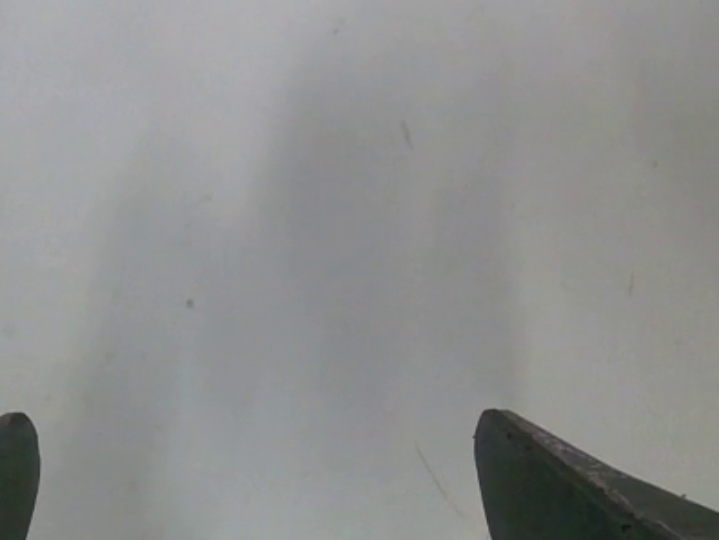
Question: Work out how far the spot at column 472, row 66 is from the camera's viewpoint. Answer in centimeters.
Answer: 36.7 cm.

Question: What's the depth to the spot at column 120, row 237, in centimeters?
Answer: 28.5 cm.

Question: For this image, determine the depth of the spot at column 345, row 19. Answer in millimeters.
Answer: 379 mm.

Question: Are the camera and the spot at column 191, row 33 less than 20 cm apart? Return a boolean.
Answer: False

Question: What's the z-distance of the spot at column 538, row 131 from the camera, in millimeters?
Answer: 345 mm.

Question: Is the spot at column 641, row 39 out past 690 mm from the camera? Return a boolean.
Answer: False

